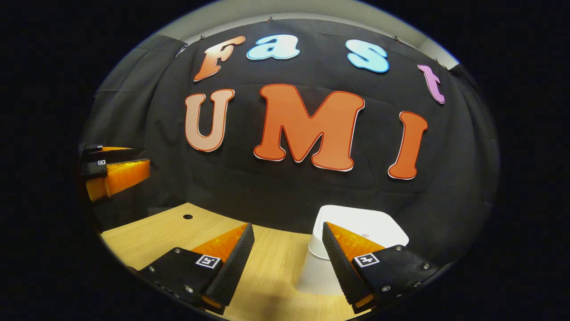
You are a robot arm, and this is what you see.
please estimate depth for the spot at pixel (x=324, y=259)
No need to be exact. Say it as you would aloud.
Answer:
eighteen centimetres
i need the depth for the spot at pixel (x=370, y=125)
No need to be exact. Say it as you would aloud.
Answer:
forty centimetres
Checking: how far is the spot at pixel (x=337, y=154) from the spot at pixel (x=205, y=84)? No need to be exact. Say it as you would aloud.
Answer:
sixty-four centimetres
